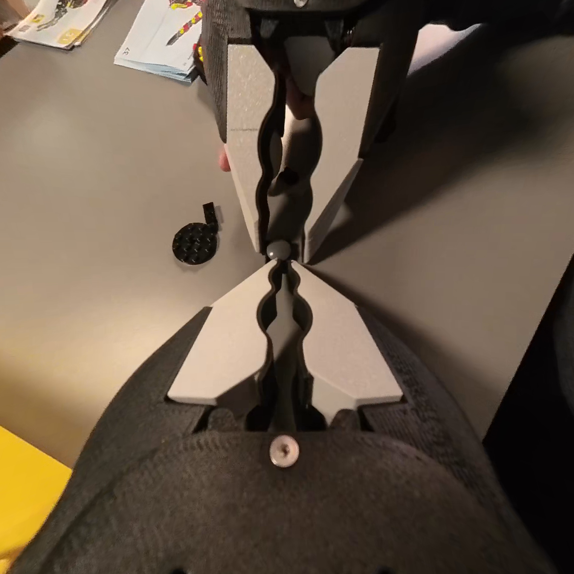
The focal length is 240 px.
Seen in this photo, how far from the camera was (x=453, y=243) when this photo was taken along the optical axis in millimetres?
149

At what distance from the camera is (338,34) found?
0.336 ft

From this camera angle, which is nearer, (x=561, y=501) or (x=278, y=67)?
(x=278, y=67)

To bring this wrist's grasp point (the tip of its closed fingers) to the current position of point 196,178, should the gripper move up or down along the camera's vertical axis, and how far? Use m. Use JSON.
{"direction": "up", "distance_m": 0.071}

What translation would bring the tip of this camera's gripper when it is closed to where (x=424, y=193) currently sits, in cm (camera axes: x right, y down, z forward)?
(9.2, -4.8, 1.0)

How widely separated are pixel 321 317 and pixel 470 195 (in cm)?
14.4

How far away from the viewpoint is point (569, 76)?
17.4cm

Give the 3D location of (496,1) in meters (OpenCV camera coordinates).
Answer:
(0.142, -0.194, 0.164)

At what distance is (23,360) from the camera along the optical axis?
0.532 feet

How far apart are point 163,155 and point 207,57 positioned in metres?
0.109

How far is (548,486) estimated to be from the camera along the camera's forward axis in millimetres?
164

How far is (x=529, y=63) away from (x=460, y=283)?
7.49 inches

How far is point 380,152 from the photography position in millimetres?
176

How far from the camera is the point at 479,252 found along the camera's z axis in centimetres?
14.5

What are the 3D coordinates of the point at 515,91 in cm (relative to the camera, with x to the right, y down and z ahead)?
(16.7, -14.3, 17.6)

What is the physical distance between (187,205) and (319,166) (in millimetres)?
112

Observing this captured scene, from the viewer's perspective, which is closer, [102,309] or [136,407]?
[136,407]

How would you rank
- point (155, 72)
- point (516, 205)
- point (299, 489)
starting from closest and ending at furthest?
point (299, 489) < point (516, 205) < point (155, 72)

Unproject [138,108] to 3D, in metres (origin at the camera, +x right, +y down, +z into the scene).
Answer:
(-0.139, -0.167, 0.226)

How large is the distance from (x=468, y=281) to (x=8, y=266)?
328 millimetres

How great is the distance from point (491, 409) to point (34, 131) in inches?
16.77

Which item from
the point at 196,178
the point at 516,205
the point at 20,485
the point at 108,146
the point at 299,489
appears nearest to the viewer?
the point at 299,489

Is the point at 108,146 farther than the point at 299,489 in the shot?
Yes

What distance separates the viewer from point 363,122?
0.111m

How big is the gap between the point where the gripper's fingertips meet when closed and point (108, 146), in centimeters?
20.5

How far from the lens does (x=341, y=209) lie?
16.6 centimetres

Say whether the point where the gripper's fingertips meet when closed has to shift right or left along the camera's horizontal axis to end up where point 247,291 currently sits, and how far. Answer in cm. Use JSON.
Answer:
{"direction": "left", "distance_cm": 1.7}
